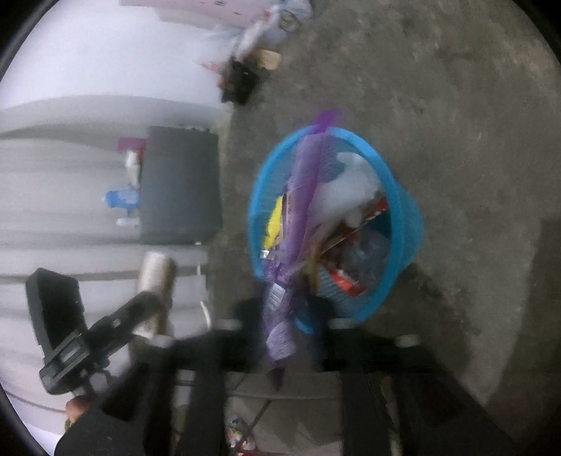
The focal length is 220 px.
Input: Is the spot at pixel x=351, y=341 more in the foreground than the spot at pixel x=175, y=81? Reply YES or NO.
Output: YES
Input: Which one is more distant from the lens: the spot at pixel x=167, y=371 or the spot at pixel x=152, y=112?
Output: the spot at pixel x=152, y=112
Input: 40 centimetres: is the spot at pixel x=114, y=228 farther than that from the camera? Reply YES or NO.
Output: YES
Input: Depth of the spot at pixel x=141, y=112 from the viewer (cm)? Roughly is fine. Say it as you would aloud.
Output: eighty centimetres
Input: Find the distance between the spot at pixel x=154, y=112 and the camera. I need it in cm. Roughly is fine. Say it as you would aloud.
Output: eighty-four centimetres
